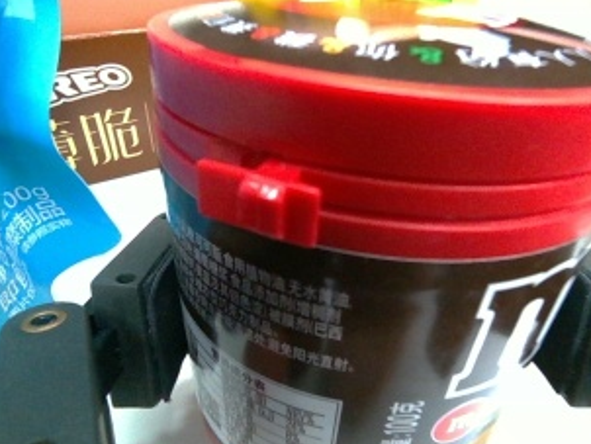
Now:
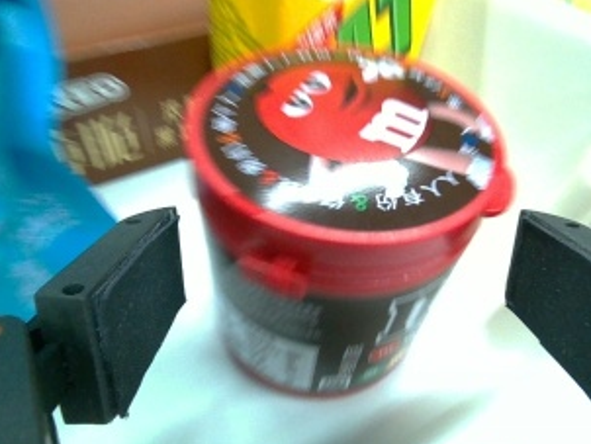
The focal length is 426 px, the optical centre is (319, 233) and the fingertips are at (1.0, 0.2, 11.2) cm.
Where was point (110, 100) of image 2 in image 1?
[109, 87]
